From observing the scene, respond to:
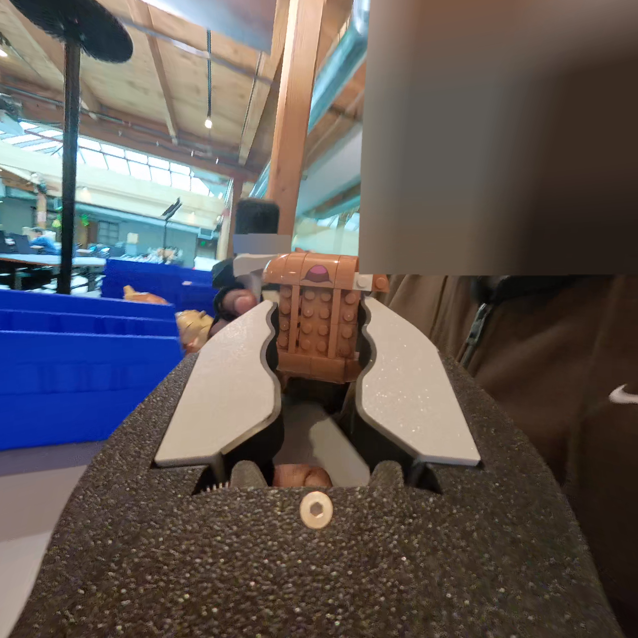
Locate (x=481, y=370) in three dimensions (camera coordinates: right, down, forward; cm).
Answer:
(15.4, 4.9, 26.2)

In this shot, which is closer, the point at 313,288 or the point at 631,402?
the point at 313,288

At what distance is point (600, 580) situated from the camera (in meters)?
0.165

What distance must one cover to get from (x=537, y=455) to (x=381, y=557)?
0.044m

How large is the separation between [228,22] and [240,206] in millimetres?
2238

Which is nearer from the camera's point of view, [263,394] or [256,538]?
[256,538]

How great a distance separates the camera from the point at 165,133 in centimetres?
501.0

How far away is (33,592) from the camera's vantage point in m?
0.044

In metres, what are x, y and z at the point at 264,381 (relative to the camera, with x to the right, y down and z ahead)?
(-0.016, 0.018, 0.081)

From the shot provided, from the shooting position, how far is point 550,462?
19.3 centimetres

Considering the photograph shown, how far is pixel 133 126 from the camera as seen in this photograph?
4.731m

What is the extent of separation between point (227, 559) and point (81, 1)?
182.4 cm

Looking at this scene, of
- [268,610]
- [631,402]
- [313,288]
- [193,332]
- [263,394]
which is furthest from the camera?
[193,332]

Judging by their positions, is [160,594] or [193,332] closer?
[160,594]

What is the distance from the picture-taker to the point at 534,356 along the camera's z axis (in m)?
0.225

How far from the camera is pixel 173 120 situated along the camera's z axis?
15.174 feet

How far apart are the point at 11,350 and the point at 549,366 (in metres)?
0.408

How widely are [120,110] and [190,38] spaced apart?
261.1cm

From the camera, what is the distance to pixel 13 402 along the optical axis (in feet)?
0.703

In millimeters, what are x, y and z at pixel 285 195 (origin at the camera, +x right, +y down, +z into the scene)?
(-214, -783, 1769)

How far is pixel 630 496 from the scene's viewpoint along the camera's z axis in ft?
0.519

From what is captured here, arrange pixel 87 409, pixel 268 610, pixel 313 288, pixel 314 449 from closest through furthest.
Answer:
1. pixel 268 610
2. pixel 313 288
3. pixel 87 409
4. pixel 314 449

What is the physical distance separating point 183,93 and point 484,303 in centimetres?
548.4
